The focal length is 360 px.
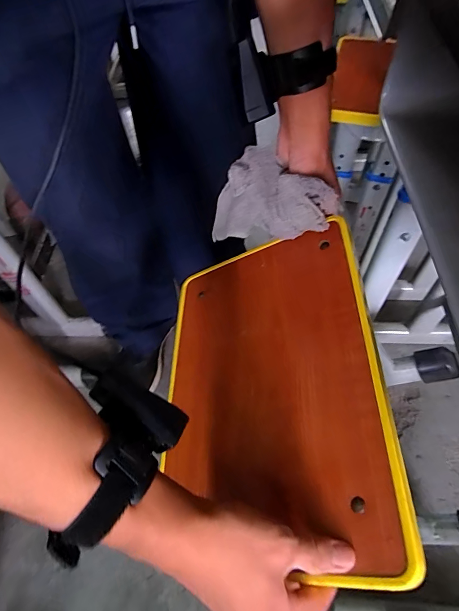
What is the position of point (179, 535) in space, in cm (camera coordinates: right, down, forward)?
(-3.0, 13.7, 21.5)

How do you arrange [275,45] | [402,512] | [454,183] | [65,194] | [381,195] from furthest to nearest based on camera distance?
1. [381,195]
2. [65,194]
3. [275,45]
4. [454,183]
5. [402,512]

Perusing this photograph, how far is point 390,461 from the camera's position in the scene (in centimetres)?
26.8

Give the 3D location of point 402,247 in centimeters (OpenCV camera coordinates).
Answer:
(28.2, -9.5, 58.9)

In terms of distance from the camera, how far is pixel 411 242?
22.84 inches

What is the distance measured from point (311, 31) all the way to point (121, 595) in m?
0.85

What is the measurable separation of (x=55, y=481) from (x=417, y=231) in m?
0.57

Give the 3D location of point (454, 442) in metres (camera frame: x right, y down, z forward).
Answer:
(0.461, 0.281, 0.739)

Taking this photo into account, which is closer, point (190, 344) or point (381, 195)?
point (190, 344)

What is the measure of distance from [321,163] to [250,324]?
0.621 feet

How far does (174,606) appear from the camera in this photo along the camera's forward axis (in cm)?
62.1

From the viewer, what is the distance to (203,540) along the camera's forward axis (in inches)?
8.71

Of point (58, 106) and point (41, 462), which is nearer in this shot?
point (41, 462)

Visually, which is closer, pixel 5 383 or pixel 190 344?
pixel 5 383

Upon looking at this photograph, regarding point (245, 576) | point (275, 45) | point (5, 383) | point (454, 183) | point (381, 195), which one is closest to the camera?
point (5, 383)

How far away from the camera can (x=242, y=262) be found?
46.9 centimetres

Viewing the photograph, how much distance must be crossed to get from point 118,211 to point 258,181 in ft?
0.76

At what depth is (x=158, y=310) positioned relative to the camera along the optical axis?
2.515ft

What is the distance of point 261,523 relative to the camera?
237 mm

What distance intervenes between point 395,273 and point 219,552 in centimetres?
55.6

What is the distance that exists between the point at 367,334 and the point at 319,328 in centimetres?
4.5

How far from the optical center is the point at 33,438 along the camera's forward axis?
16.9cm

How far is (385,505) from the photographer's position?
0.26 m
